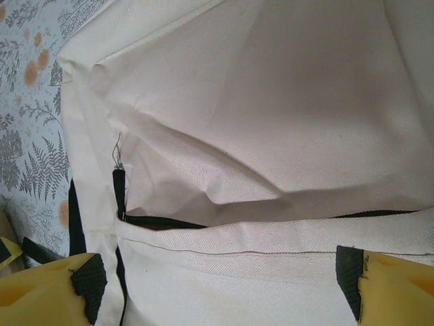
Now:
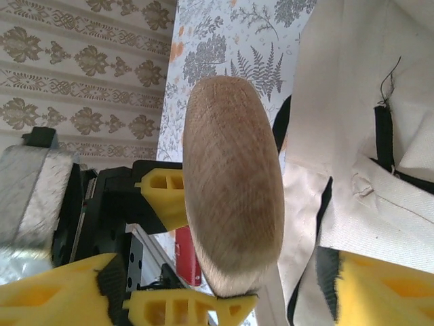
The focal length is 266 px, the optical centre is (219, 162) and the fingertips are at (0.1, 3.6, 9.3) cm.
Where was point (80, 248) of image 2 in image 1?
out of view
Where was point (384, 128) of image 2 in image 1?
[117, 186]
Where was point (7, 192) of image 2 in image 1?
out of view
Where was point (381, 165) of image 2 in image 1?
[118, 214]
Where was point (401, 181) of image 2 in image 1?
[124, 222]
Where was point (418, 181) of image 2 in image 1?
[132, 218]
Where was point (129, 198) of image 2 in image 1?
out of view
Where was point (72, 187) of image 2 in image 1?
out of view
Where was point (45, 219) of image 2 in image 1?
out of view
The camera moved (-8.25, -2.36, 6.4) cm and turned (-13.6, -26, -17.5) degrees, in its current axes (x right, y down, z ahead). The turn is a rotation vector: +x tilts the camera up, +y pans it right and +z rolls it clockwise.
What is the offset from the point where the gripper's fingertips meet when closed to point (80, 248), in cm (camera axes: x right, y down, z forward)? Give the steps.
In image 1: out of view, so can't triangulate
Estimated depth ~ 13.4 cm
Right of the camera = (x - centre x) * depth / focal length = (80 - 219) * 13.4 / 266 = -7.0 cm
Down from the camera = (y - centre y) * depth / focal length = (248 - 162) * 13.4 / 266 = 4.3 cm
From the fingertips = (right, down, depth) - fingertips = (-7.0, 4.3, 13.4) - (0.1, 3.6, 9.3) = (-7.1, 0.7, 4.1) cm
Is that point where the fingertips would close? no
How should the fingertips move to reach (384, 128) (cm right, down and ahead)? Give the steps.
In image 1: (117, 186)
Lens distortion: small
Corrected for the turn = (117, 186) rotated by (13.6, 26, 17.5) degrees = (248, 111)
Disparity in x = 248 - 384 = -136 px
Pixels from centre = 248 - 219 = 29 px
Depth = (focal length * move right - pixels from centre * move ahead) / disparity = (266 * (-8.25) - 29 * 6.4) / (-136) = (-2194.5 - 185.6) / (-136) = -2380.1 / (-136) = 17.5 cm
Right of the camera ~ 11.0 cm
Down from the camera ~ -2.3 cm
From the fingertips = (right, down, depth) - fingertips = (11.0, -2.3, 17.5) - (0.1, 3.6, 9.3) = (10.9, -5.9, 8.2) cm
Is that point where the fingertips would close? no
